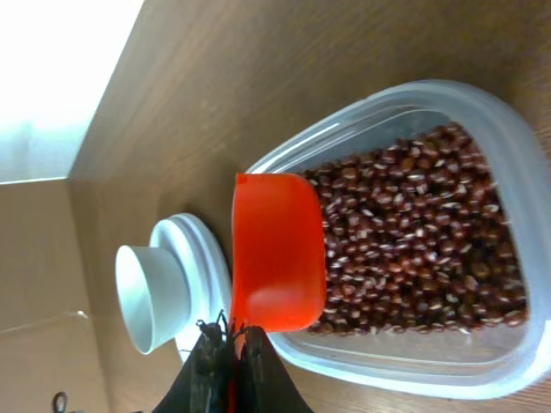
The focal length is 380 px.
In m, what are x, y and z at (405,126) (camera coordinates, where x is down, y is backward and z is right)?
(-0.036, -0.173, 0.057)

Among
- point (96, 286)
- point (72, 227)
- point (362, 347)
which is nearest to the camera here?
point (362, 347)

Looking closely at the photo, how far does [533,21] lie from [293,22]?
0.529 ft

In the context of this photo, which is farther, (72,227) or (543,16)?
(72,227)

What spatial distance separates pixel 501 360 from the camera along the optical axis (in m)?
0.131

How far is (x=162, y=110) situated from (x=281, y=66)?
9.72 inches

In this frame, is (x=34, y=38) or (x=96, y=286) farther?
(x=96, y=286)

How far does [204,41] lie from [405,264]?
1.054 ft

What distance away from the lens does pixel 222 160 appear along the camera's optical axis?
0.385 metres

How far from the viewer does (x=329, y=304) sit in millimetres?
207

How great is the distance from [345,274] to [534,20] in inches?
5.58

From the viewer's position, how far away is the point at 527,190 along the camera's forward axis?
0.380 ft

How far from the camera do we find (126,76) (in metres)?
0.591

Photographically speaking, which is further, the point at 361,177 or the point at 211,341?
the point at 361,177

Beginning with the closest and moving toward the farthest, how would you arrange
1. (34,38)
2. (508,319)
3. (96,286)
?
1. (508,319)
2. (34,38)
3. (96,286)

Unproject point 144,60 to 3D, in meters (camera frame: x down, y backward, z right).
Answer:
(-0.211, -0.525, -0.190)

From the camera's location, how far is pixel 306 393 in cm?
32.5

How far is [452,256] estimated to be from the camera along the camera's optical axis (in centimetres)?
16.9

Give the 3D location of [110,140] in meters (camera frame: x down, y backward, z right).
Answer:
(-0.128, -0.701, -0.320)

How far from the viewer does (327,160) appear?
20.2cm

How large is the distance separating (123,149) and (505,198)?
0.628 meters

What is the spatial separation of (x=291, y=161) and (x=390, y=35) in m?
0.098

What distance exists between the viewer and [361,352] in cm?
18.7
